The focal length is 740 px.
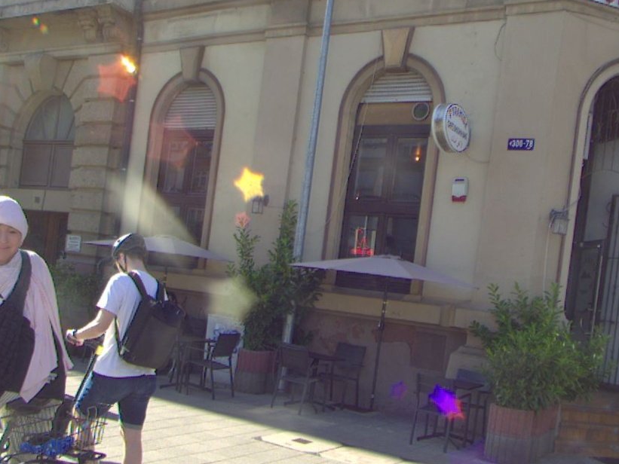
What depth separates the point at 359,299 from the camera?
36.1 ft

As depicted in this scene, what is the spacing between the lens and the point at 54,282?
3335 mm

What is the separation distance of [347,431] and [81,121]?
8.90 metres

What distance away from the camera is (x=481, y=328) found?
9745 millimetres

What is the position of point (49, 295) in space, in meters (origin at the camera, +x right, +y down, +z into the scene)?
(-1.19, 0.29, 3.42)

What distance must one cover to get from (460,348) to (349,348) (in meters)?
1.76

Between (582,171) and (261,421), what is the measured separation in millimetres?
5268

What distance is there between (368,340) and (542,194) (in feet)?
10.5

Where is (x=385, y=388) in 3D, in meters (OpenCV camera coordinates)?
(1.11, 2.21, 10.72)

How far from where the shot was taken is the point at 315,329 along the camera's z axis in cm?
1152

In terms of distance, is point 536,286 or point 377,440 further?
point 536,286

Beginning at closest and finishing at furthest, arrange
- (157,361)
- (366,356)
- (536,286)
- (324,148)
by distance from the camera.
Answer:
(157,361) → (536,286) → (366,356) → (324,148)

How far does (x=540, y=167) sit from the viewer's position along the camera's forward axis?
9.85 m

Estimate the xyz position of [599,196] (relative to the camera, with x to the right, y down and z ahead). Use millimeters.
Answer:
(4599, -541, 11871)

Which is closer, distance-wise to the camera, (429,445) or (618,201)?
(429,445)

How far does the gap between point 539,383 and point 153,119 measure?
8.74 m

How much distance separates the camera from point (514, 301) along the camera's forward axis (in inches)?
386

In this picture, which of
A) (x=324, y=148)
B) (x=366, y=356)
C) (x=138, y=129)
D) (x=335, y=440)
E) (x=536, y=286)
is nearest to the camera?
(x=335, y=440)

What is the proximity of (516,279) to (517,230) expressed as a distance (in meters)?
0.63

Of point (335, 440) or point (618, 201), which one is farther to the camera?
point (618, 201)

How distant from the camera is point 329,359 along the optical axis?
11074 mm

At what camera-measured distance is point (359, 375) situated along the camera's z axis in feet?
35.7

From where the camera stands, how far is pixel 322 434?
27.9ft
